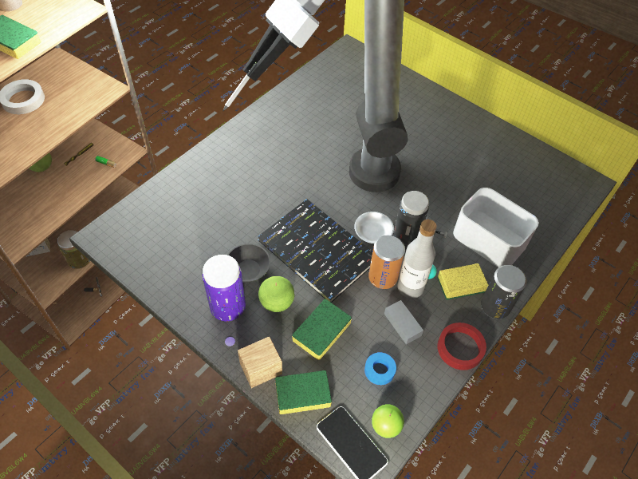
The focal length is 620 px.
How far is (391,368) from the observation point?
49.37 inches

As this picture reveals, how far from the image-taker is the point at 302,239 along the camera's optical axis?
4.701 feet

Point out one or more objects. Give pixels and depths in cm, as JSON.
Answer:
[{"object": "block", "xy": [260, 362], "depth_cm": 120.2}, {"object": "bin", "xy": [498, 223], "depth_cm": 149.5}, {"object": "can", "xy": [503, 291], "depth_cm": 125.7}]

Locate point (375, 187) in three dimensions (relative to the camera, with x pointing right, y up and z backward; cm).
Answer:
(13.8, 12.8, -152.2)

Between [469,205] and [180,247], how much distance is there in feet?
2.224

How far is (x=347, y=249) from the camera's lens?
1421 millimetres

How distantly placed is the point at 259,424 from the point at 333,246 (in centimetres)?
80.9

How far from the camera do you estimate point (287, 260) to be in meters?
1.399

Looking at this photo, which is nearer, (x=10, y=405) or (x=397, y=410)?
(x=397, y=410)

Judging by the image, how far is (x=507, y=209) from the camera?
1.447 metres

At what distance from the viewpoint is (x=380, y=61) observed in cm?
123.9

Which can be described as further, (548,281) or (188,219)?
(548,281)

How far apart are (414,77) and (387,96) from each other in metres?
0.522

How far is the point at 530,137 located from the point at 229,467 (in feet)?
4.254

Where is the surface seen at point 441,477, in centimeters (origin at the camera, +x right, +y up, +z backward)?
(37.1, -72.0, -188.1)

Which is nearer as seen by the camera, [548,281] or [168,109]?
[548,281]

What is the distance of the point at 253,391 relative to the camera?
123.7 cm

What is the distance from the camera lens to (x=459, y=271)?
138.0cm
